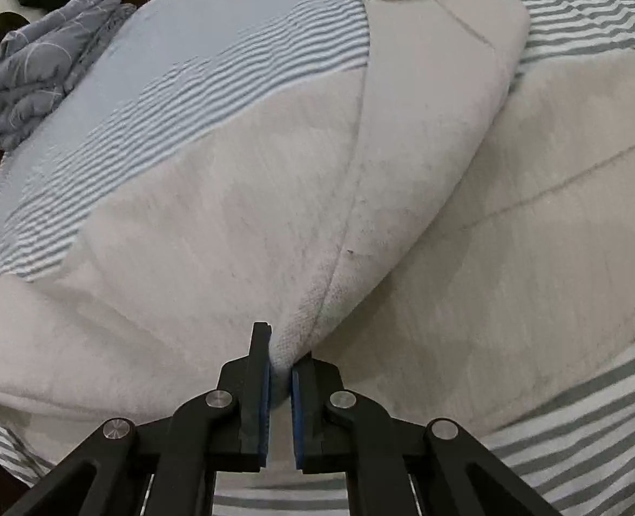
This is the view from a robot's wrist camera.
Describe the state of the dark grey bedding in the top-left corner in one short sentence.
It is bunched up in a rumpled heap.
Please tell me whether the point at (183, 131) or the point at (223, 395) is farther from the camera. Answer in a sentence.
The point at (183, 131) is deeper.
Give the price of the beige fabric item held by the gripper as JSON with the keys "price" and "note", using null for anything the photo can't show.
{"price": null, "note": "The price can't be told from the photo."}
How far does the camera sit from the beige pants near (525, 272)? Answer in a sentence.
I'd estimate 142 millimetres.
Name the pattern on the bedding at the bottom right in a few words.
grey and white stripes
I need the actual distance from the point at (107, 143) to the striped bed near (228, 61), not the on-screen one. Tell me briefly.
Approximately 213 millimetres.
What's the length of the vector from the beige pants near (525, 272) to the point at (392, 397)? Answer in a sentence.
I get 88 millimetres.
